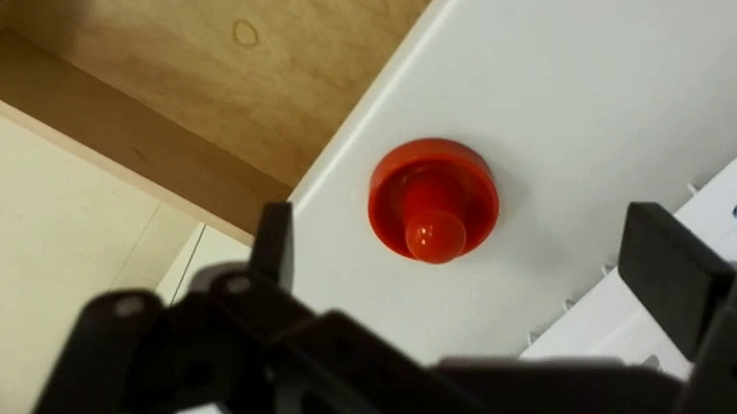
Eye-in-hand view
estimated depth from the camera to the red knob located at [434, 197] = 329 mm
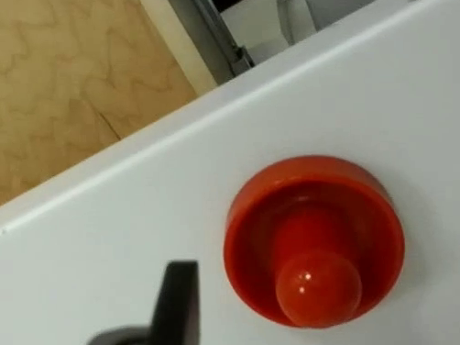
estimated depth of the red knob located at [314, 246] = 264 mm
